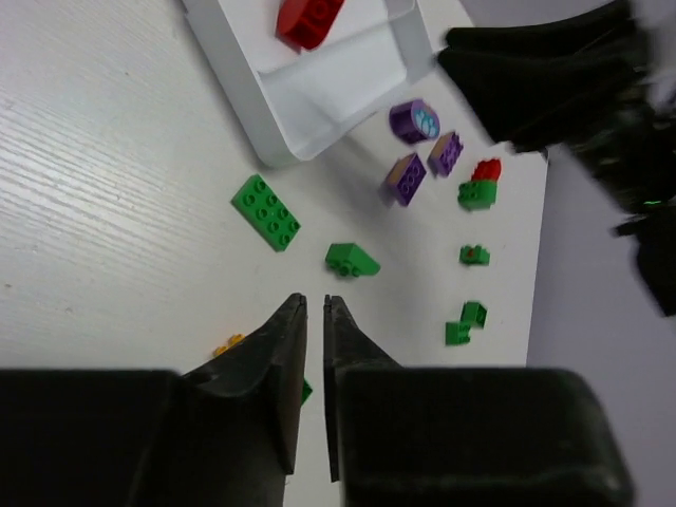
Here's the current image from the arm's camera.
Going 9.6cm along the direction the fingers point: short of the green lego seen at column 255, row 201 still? Yes
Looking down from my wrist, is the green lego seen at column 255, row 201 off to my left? Yes
